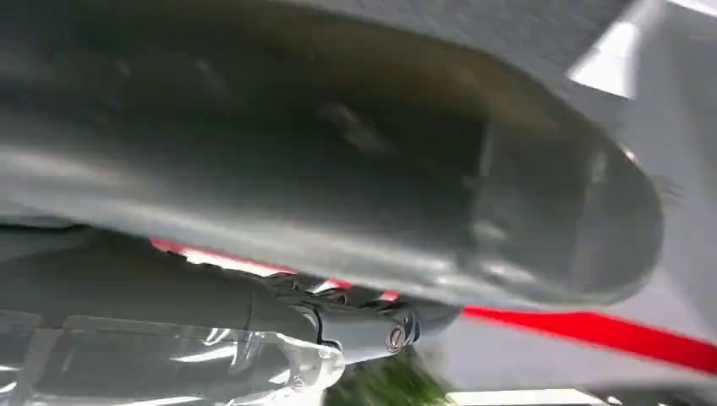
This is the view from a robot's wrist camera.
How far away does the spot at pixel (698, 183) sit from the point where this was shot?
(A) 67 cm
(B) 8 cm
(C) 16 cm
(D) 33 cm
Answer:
A
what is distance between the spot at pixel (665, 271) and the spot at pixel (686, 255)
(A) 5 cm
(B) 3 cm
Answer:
A
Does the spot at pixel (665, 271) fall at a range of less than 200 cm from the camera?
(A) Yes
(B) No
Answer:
A
